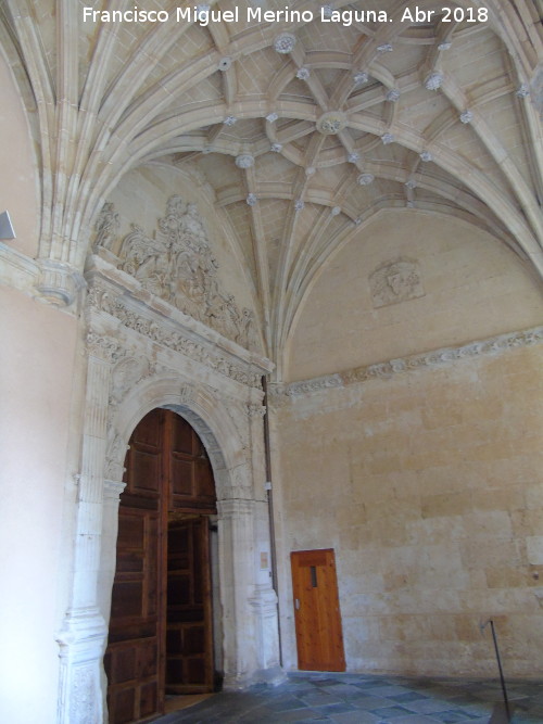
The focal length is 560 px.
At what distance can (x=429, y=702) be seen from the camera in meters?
6.70

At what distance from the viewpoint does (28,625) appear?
16.9 feet

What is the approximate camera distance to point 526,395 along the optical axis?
8664mm

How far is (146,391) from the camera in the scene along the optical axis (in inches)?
301

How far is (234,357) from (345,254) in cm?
333

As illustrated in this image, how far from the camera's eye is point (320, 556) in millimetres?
9641

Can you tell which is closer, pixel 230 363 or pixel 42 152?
pixel 42 152

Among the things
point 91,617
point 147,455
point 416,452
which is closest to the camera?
point 91,617

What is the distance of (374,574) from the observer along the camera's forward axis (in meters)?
9.10

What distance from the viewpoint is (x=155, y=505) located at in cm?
773

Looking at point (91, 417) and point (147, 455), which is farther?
point (147, 455)

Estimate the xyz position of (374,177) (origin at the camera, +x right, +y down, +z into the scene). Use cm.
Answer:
(190, -342, 1035)

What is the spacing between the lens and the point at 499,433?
343 inches

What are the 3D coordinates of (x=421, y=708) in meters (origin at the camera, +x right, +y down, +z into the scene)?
(1.73, 3.99, 6.45)

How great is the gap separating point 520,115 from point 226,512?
25.0 ft

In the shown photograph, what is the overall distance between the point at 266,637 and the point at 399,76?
8806mm

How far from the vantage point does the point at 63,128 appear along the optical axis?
6.43 m

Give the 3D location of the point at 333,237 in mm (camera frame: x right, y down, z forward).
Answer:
(1252, -2503, 11211)

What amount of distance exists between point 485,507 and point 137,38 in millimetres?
8068

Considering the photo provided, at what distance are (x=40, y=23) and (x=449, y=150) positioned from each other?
6.22 m

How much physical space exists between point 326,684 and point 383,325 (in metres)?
5.92

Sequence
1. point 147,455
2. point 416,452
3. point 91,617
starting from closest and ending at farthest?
point 91,617 < point 147,455 < point 416,452

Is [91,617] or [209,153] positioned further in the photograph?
[209,153]
